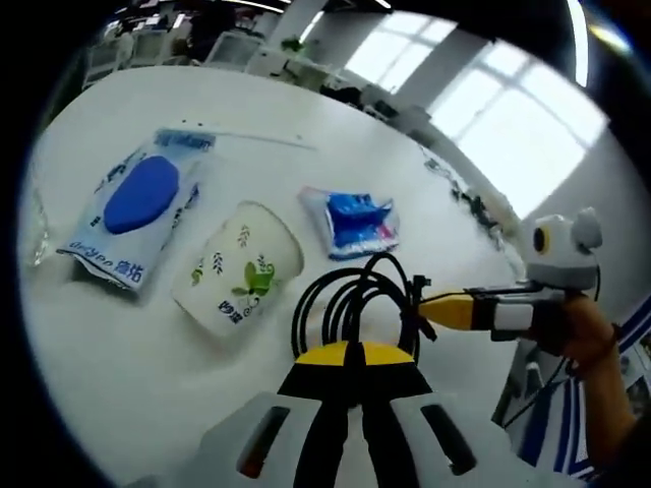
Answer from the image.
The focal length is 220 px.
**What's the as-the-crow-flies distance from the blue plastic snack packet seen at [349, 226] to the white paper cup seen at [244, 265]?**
The distance is about 173 millimeters.

